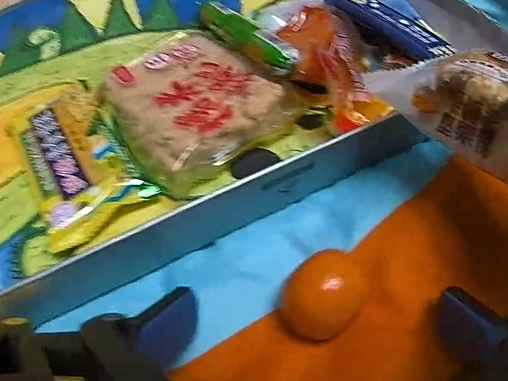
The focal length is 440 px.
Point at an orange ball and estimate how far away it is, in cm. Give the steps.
Location: (321, 292)
Opposite edges: (289, 333), (356, 261)
Size in the image = sqrt((356 - 289)^2 + (333 - 261)^2) = 98 px
True size: about 3.5 cm
Depth = focal length * true size / size in the image = 440 * 3.5 / 98 = 15.7 cm
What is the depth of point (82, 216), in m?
0.18
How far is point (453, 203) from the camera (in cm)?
18.5
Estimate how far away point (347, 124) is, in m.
0.22
